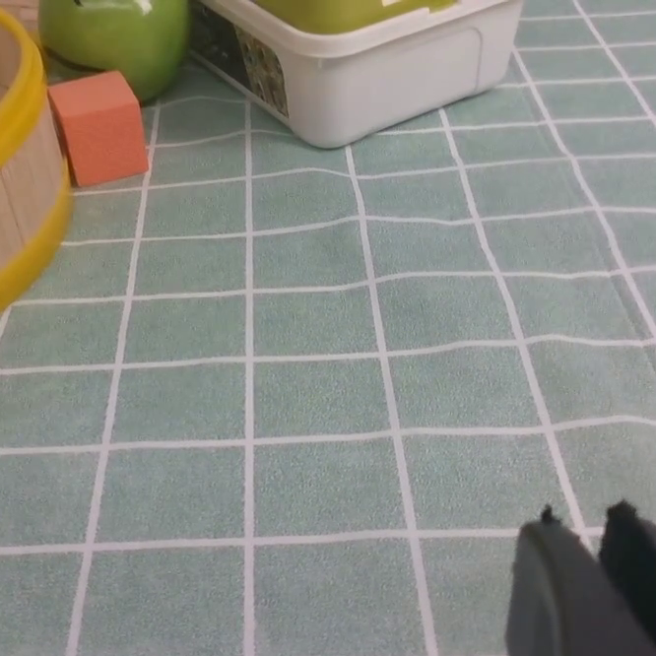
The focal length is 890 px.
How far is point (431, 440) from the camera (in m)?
0.287
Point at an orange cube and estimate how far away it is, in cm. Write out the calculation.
Location: (97, 109)
Edges: (88, 77), (114, 179)
Size in the image = √((114 − 88)² + (179 − 77)²) = 105 px
Real size ≈ 4.6 cm
Depth = focal length × real size / size in the image = 890 × 4.6 / 105 = 39.0 cm
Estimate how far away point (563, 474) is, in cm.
27.4
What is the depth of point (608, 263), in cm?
34.6
